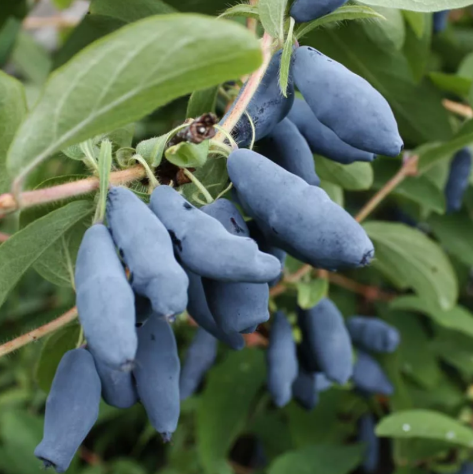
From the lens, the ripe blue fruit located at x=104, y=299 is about 15.9 centimetres away.
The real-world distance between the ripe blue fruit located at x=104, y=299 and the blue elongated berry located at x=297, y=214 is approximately 3.8 centimetres.
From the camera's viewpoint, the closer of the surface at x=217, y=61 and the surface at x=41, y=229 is the surface at x=217, y=61.
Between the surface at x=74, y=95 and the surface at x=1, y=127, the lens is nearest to the surface at x=74, y=95.
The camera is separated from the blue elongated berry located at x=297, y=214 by 17.3 centimetres.
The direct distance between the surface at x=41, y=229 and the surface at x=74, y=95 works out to 3.8 centimetres.
